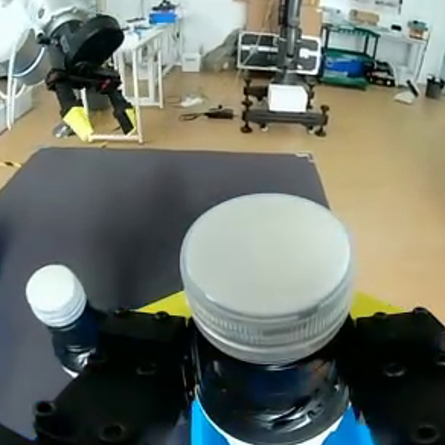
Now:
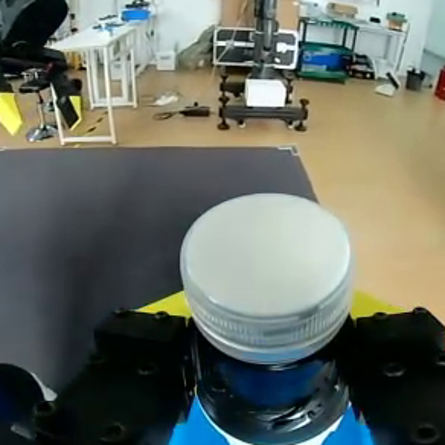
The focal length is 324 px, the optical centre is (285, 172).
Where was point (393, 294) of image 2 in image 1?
[398, 296]
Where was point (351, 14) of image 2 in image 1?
[372, 21]
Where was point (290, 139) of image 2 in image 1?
[309, 145]
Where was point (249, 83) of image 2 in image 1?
[272, 87]
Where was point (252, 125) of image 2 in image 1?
[274, 129]
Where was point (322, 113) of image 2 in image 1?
[342, 119]
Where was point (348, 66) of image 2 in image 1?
[369, 73]
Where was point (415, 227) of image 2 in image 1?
[425, 232]
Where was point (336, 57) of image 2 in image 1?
[357, 63]
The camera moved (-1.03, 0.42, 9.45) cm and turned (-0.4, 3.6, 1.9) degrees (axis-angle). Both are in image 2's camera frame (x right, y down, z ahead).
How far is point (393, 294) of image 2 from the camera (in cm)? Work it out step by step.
Match in image 1: (398, 296)
Lens distortion: too large to triangulate
Depth ≈ 129.0 cm
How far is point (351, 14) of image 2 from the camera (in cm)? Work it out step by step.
Match in image 1: (372, 21)
Lens distortion: too large to triangulate
Depth ≈ 389.2 cm
